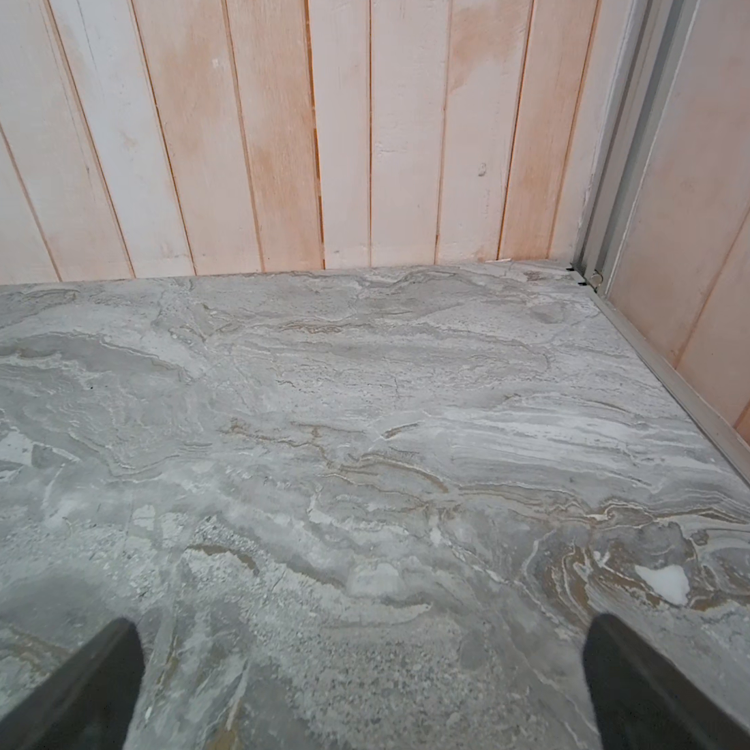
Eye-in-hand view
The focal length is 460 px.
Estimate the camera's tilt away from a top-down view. around 52 degrees
